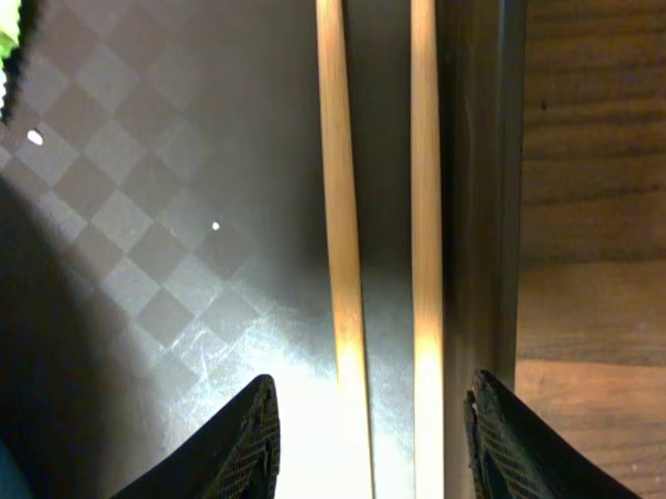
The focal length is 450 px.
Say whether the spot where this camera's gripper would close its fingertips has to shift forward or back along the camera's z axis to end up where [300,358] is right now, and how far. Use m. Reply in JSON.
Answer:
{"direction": "forward", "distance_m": 0.028}

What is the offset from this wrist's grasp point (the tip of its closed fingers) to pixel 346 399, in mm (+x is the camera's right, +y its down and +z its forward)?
(-3, 6, 26)

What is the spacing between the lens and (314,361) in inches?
4.81

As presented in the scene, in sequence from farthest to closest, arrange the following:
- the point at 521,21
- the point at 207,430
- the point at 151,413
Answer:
the point at 151,413, the point at 521,21, the point at 207,430

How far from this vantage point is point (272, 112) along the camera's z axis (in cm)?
11.3

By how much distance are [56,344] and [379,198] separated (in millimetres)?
97

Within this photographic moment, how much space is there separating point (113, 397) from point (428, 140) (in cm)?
11.0

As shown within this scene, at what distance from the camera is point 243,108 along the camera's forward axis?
0.113m

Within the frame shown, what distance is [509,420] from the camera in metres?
0.072

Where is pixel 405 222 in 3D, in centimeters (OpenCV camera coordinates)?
(1.9, -0.7, 11.4)

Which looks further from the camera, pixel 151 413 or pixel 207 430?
pixel 151 413

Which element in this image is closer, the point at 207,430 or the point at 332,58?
the point at 207,430

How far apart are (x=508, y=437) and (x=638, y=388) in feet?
0.241

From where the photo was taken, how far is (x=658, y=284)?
11.2 cm

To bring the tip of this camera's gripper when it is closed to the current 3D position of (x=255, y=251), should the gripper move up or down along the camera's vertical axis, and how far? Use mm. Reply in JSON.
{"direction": "up", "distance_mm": 34}

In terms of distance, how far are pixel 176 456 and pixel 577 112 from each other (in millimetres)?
113

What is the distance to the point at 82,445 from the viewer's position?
5.26 inches

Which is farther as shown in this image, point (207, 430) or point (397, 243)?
point (397, 243)

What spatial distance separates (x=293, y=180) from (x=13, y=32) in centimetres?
7.4

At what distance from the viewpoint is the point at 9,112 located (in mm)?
119

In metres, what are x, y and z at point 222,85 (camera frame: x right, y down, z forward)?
(-0.027, -0.041, 0.113)

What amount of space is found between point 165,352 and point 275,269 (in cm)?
3.9

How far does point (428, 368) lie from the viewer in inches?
4.42

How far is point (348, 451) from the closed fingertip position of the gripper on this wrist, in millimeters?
36

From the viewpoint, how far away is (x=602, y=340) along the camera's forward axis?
116 mm

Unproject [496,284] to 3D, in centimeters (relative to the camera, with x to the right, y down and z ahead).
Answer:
(4.2, 0.9, 11.4)

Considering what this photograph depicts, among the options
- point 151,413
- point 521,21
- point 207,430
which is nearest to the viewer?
point 207,430
